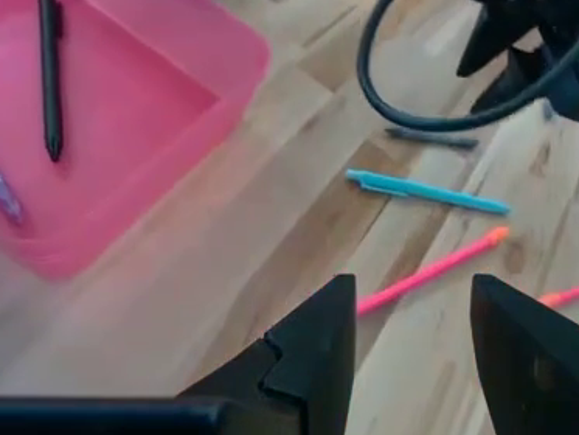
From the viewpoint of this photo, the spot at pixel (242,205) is 347 mm away.
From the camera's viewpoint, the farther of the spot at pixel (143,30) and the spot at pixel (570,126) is the spot at pixel (570,126).
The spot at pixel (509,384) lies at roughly 80 mm from the camera.
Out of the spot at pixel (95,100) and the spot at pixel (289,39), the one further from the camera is the spot at pixel (289,39).
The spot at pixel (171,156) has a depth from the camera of 338 mm.
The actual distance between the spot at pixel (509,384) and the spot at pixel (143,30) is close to 377 mm.
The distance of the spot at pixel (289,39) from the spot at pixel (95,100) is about 162 mm.
